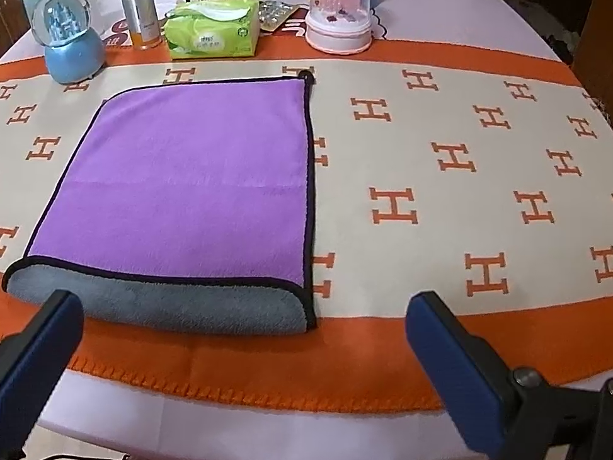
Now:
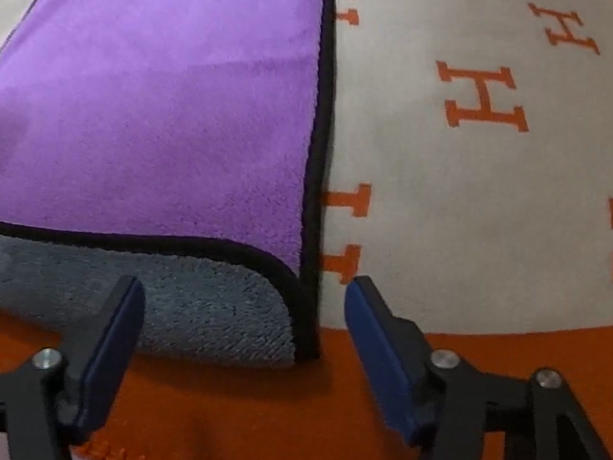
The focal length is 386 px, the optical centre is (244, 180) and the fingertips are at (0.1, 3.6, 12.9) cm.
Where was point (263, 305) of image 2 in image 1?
[291, 306]
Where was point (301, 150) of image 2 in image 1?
[300, 236]
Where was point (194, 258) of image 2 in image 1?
[255, 286]
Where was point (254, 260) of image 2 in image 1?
[286, 286]
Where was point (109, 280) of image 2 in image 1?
[208, 300]
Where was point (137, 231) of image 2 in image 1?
[220, 275]
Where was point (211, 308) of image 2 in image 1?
[266, 308]
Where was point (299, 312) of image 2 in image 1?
[307, 309]
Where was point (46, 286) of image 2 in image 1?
[168, 306]
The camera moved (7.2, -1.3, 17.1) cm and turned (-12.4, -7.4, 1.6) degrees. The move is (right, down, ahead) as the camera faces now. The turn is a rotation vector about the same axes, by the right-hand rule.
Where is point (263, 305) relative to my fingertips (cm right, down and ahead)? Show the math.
Match in image 1: (291, 306)
Lens distortion: small
Without the rotation = (291, 306) rotated by (12.4, 7.4, -1.6) degrees = (342, 218)
Parallax in y = 218 - 305 = -87 px
Pixels from centre = 218 - 180 = 38 px
Depth = (focal length * move down - pixels from centre * move ahead) / parallax = (386 * (-1.3) - 38 * 17.1) / (-87) = (-501.8 - 649.8) / (-87) = -1151.6 / (-87) = 13.2 cm
Right of the camera ≈ 0.7 cm
Down from the camera ≈ 4.5 cm
From the fingertips = (right, down, depth) - fingertips = (0.7, 4.5, 13.2) - (0.1, 3.6, 12.9) = (0.6, 0.9, 0.3) cm
Between the fingers? yes
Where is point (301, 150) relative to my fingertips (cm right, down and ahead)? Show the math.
Match in image 1: (300, 236)
Lens distortion: small
Without the rotation = (300, 236) rotated by (12.4, 7.4, -1.6) degrees = (352, 150)
Parallax in x = 352 - 301 = 51 px
Pixels from centre = 352 - 244 = 108 px
Depth = (focal length * move right - pixels from centre * move ahead) / parallax = (386 * 7.2 - 108 * 17.1) / 51 = (2779.2 - 1846.8) / 51 = 932.4 / 51 = 18.3 cm
Right of the camera = (x - centre x) * depth / focal length = (301 - 244) * 18.3 / 386 = 2.7 cm
Down from the camera = (y - centre y) * depth / focal length = (150 - 180) * 18.3 / 386 = -1.4 cm
From the fingertips = (right, down, depth) - fingertips = (2.7, -1.4, 18.3) - (0.1, 3.6, 12.9) = (2.6, -5.0, 5.4) cm
Between the fingers? no
